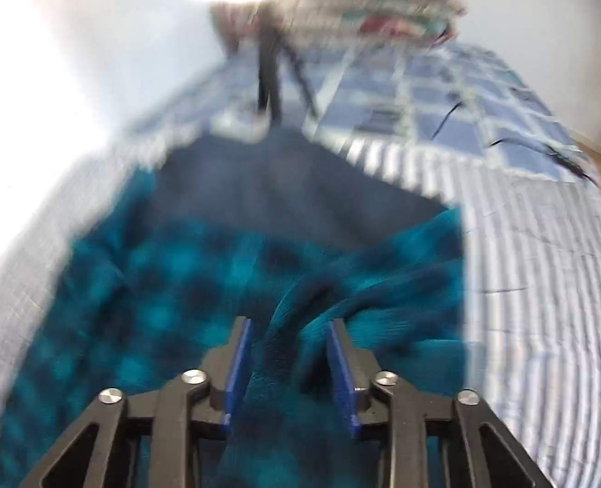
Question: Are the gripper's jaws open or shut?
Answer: The gripper's jaws are open.

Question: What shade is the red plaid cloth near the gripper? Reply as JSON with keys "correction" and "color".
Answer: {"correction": "The plaid cloth is not red", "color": "teal and dark blue"}

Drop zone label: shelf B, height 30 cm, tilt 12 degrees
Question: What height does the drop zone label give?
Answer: 30 cm

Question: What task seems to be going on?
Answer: Handling or folding clothing on a bed

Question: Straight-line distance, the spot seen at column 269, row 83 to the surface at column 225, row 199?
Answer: 19.9 centimeters

